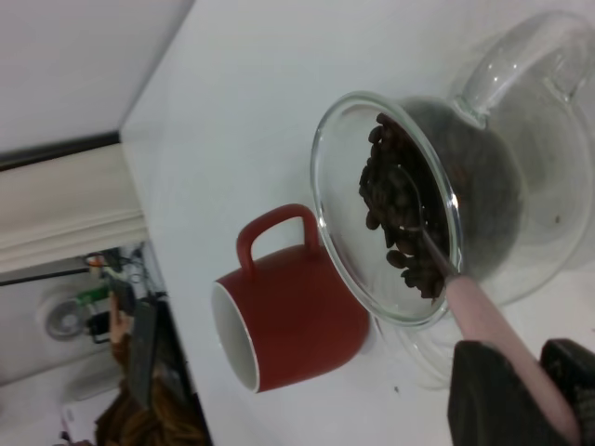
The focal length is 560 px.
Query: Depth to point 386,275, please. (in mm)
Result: About 240 millimetres.
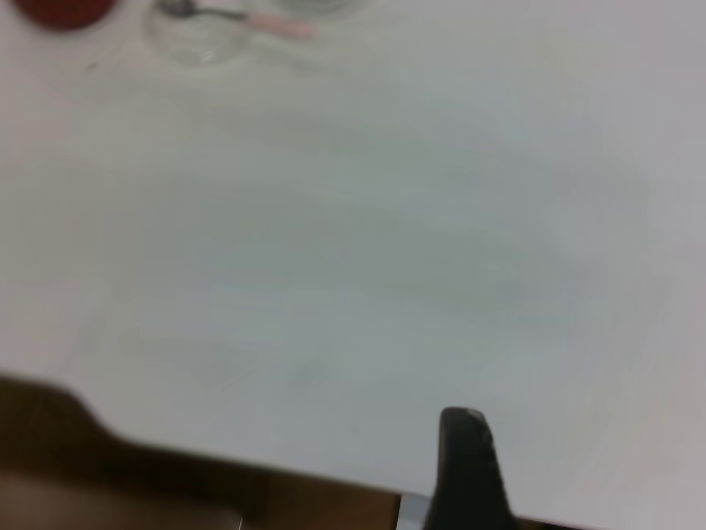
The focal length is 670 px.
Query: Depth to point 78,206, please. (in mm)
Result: About 482 millimetres.
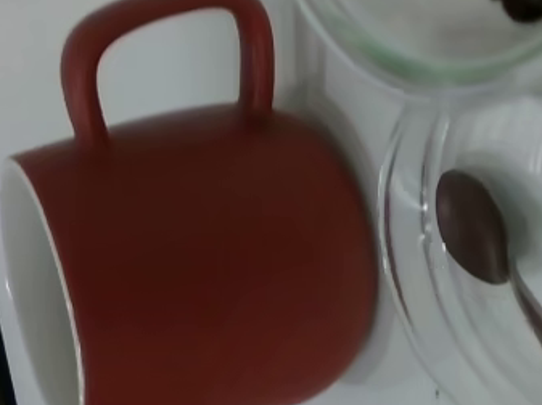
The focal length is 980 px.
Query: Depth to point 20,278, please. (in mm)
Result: About 293 millimetres.
